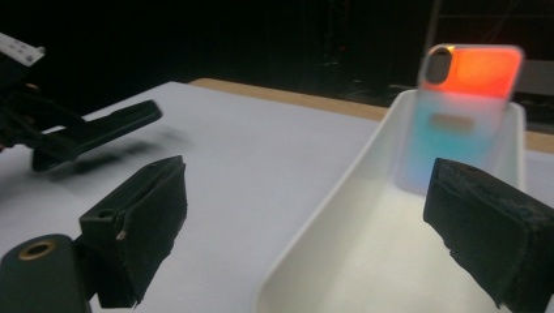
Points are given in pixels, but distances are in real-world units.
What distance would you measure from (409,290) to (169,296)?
0.186 m

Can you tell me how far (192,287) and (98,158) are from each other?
285mm

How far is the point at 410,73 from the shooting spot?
1647 millimetres

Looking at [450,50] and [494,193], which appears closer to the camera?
[494,193]

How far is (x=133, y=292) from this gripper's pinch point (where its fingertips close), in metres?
0.068

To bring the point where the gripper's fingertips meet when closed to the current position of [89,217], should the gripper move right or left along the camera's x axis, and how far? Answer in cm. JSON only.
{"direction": "left", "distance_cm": 4.9}

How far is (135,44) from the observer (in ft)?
3.963

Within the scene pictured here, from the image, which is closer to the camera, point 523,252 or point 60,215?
point 523,252

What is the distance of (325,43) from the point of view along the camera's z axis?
198.8 cm

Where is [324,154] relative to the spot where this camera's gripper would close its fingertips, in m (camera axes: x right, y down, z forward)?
(0.055, -0.008, 0.263)

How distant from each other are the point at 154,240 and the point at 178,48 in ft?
4.988

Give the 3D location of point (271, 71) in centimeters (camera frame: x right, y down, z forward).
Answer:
(-3.2, -51.9, 173.9)

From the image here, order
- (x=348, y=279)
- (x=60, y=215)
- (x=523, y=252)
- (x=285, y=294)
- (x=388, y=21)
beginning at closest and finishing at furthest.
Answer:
(x=523, y=252) < (x=285, y=294) < (x=348, y=279) < (x=60, y=215) < (x=388, y=21)

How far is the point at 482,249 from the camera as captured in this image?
7.1cm

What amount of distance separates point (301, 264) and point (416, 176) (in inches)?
7.77

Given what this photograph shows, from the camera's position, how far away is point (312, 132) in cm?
42.8

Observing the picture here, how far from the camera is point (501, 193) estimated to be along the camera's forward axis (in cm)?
6.9

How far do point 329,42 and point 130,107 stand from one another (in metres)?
1.890

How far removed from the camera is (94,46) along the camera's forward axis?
106.0 cm

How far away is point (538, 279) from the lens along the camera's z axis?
60 mm

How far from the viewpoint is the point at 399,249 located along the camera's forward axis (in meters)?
0.243

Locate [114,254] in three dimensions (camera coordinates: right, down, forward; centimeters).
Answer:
(-3.6, 2.2, 6.2)

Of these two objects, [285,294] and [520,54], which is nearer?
[285,294]

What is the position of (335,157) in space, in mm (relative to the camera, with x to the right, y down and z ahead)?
(76, 2, 368)

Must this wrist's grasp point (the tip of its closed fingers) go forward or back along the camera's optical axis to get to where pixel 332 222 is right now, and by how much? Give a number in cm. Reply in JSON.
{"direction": "forward", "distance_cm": 6.8}

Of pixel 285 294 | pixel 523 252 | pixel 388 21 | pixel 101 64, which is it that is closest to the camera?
pixel 523 252

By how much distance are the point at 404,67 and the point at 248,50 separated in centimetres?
92.0
